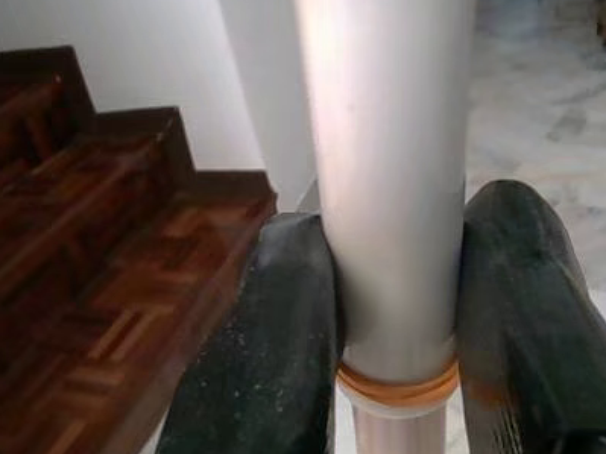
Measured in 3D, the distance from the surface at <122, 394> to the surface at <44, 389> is 12.4 cm.
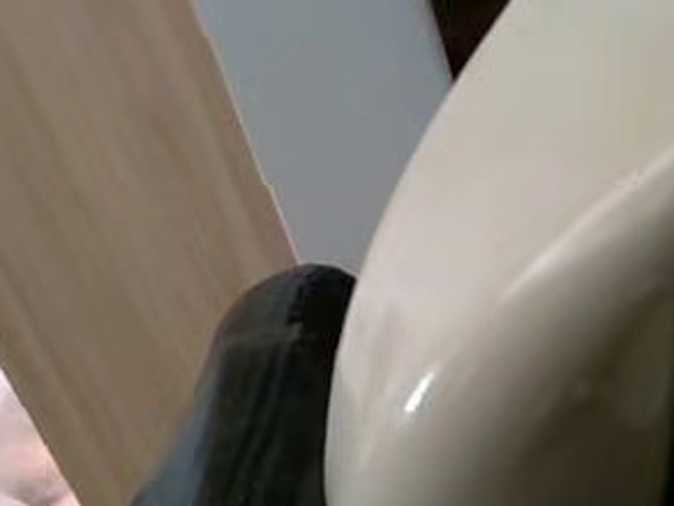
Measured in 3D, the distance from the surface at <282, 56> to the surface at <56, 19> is 46.7 cm.
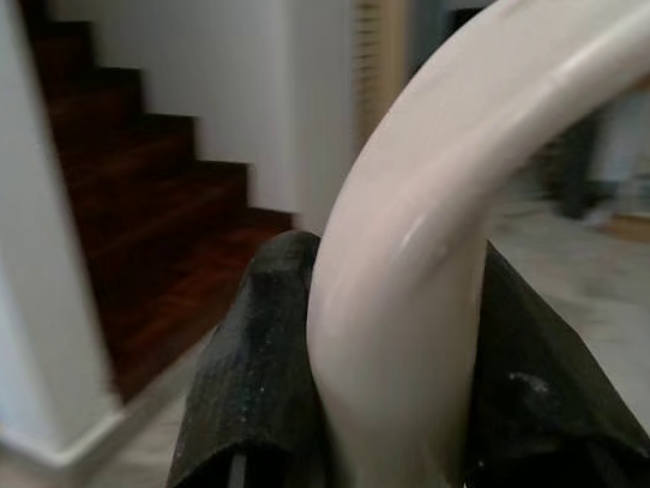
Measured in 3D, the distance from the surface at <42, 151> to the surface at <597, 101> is 89.4 cm.
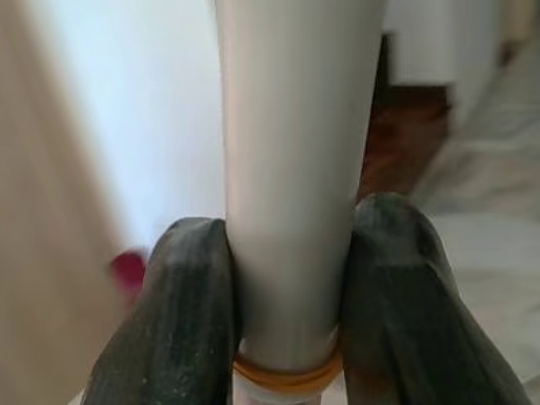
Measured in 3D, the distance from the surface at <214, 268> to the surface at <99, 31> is 86.7 cm.
